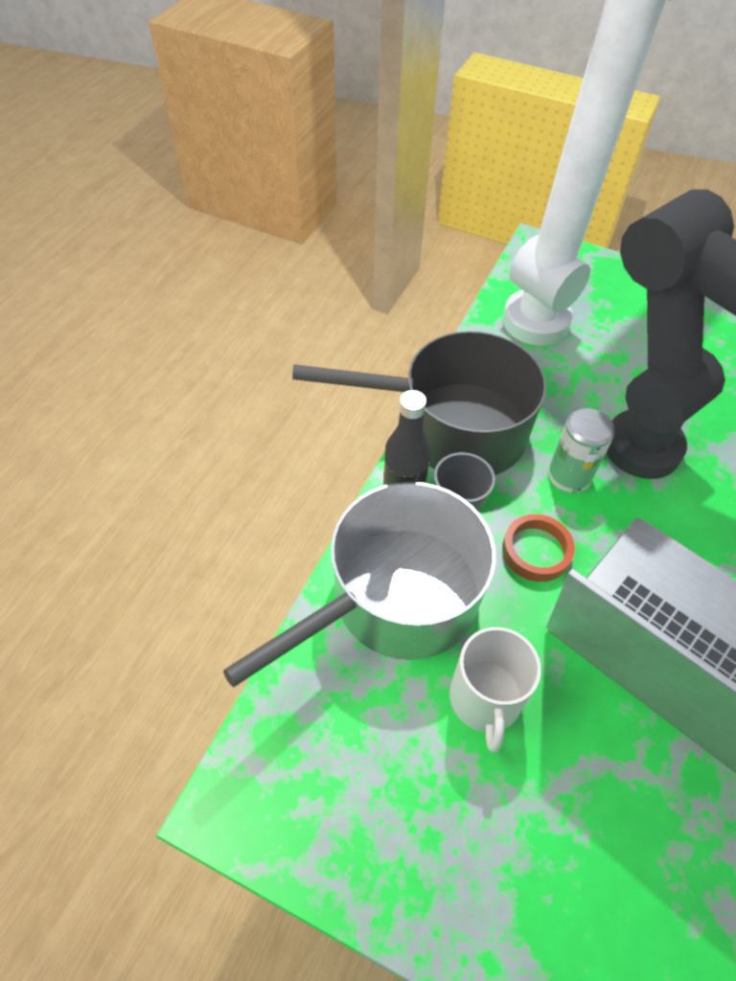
| the surface at (421, 602) distance to camera | 94.3 cm |
| distance camera to the can located at (581, 449) | 96.9 cm |
| distance from camera to the mug located at (495, 677) | 88.6 cm |
| distance the mug located at (495, 677) to the surface at (23, 9) | 366.6 cm |
| the surface at (520, 200) observed depth | 233.7 cm |
